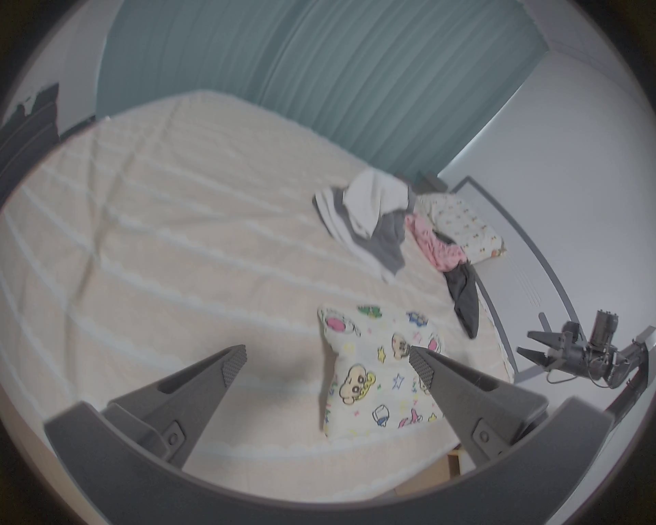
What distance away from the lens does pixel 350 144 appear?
4.140 feet

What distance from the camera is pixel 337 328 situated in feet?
0.739

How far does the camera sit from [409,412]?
19.1 cm

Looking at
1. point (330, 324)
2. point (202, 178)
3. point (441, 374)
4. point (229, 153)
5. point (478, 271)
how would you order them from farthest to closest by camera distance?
point (478, 271)
point (229, 153)
point (202, 178)
point (330, 324)
point (441, 374)

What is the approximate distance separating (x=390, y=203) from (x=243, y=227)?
35.1 cm

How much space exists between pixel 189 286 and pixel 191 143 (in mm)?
406

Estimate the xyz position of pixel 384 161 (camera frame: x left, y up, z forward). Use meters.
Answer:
(-0.507, 0.899, 1.405)

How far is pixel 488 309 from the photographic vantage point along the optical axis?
32.55 inches

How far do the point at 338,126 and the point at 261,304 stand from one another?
4.704ft

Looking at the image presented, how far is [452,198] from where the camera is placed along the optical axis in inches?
46.32

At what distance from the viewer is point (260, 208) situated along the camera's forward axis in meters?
0.327

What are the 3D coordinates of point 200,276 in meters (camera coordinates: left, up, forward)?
(0.165, -0.018, 0.199)

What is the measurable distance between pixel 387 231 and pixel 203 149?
51.4 cm

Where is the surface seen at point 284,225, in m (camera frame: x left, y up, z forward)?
(0.084, 0.072, 0.335)

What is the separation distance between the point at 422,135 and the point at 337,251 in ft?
5.234

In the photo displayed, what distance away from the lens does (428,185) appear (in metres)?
1.485

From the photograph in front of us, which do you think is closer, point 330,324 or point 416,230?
point 330,324

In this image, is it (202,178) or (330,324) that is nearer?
(330,324)

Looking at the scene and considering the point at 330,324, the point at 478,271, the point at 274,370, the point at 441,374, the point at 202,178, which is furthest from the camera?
the point at 478,271

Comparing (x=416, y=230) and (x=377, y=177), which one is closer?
(x=377, y=177)

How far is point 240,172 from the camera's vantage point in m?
0.360

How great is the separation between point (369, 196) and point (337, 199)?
0.267 ft

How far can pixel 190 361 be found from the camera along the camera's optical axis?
139 mm
